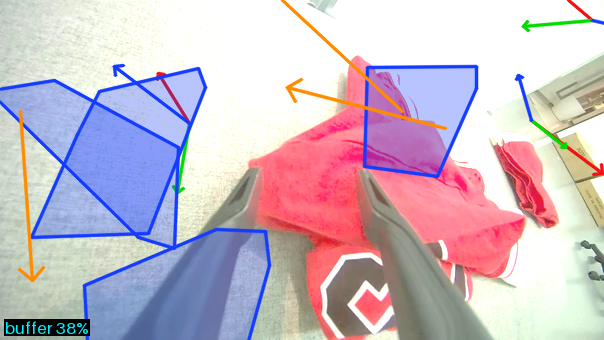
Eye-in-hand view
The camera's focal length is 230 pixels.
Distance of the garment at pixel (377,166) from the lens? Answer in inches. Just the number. 5.3
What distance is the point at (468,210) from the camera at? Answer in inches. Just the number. 5.7
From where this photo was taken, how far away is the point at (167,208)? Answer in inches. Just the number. 4.8
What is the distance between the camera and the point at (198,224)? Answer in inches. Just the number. 5.0
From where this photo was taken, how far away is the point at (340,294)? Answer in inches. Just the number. 4.7
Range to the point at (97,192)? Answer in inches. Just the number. 4.3
